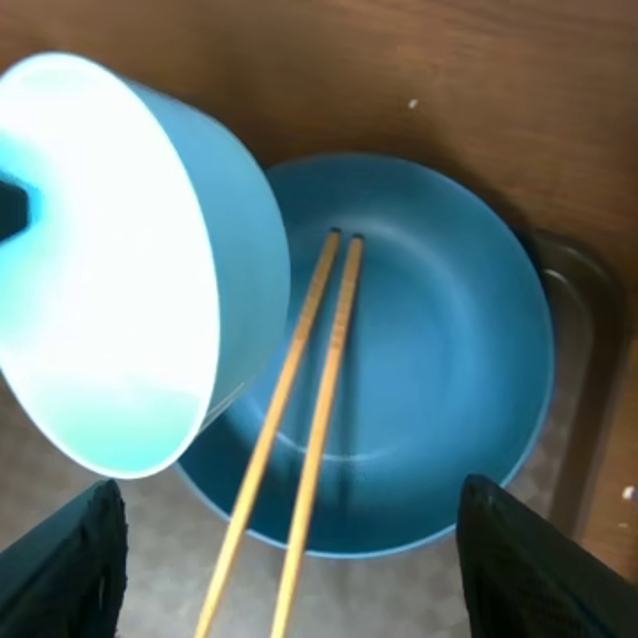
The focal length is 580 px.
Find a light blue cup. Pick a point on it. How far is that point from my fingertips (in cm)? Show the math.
Where the fingertips would meet: pixel (277, 527), depth: about 9.5 cm
Light blue cup: pixel (132, 293), depth: about 22.1 cm
Forward = object depth - fingertip depth = 22.1 - 9.5 = 12.6 cm
Right of the fingertips: about -5.6 cm
Down from the fingertips: about -4.4 cm
Total distance = sqrt(forward^2 + right^2 + down^2) = sqrt(12.6^2 + (-5.6)^2 + (-4.4)^2) = 14.5 cm
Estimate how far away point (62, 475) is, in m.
0.341
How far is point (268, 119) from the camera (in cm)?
37.5
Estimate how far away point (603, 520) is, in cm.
28.8
